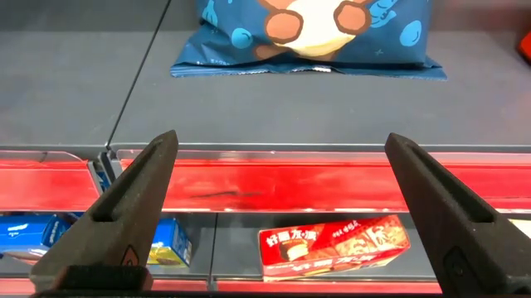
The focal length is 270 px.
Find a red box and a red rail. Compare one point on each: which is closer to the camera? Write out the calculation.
Red box: at (332, 243), depth ≈ 42.7 cm
Red rail: at (274, 186), depth ≈ 17.7 cm
Comparison: 17.7 < 42.7
Closer: red rail
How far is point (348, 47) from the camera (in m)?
0.18
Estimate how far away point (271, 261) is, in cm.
41.6
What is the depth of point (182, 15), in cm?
26.2
